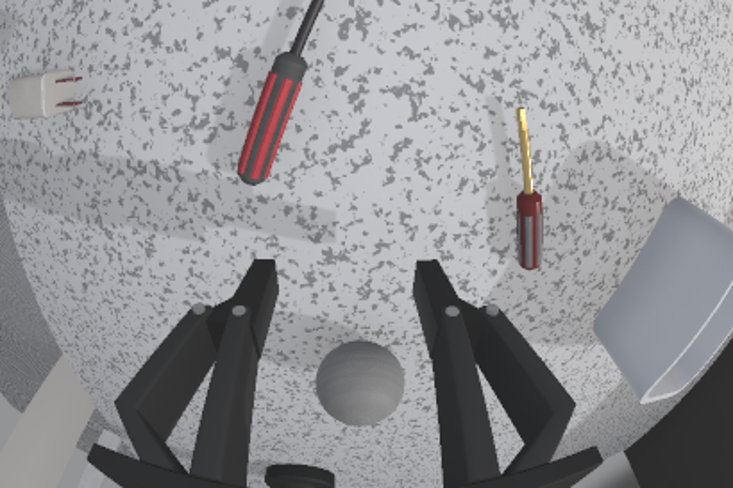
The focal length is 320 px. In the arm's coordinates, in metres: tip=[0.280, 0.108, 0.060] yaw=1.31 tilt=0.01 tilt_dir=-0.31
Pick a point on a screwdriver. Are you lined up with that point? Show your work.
Screwdriver: at (285, 84)
Spot straight below the gripper: (345, 243)
Offset right in the image ≈ -0.024 m
Offset up in the image ≈ 0.077 m
Image right, in the arm's axes = (cos(yaw), sin(yaw)) = (cos(1.31), sin(1.31)) = (0.258, 0.966)
Image up, in the arm's axes = (-sin(yaw), cos(yaw)) = (-0.966, 0.258)
Move = offset right × image right + offset up × image up = -0.024 × (0.258, 0.966) + 0.077 × (-0.966, 0.258) = (-0.081, -0.003) m
New position = tip + move = (0.280, 0.108) + (-0.081, -0.003) = (0.199, 0.105) m
Length of the move = √((-0.081)² + (-0.003)²) = 0.081 m
Lined up (within 0.02 m)? 0.081 ≥ 0.02, so no
